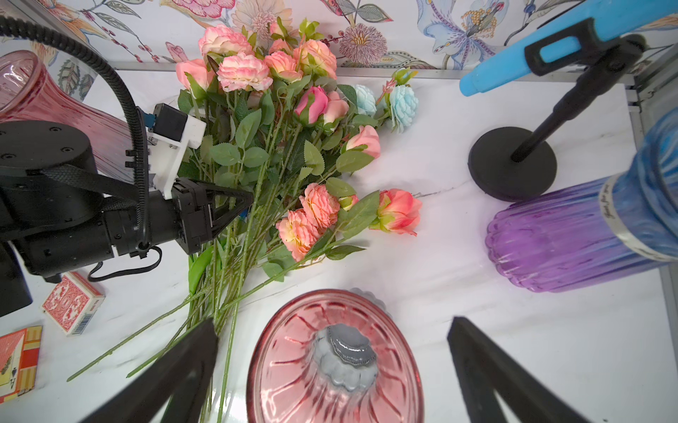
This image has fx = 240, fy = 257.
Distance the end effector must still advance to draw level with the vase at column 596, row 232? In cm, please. 9.8 cm forward.
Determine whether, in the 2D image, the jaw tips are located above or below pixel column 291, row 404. Above.
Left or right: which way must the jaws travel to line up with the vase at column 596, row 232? right
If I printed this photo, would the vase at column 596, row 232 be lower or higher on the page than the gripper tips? Higher.
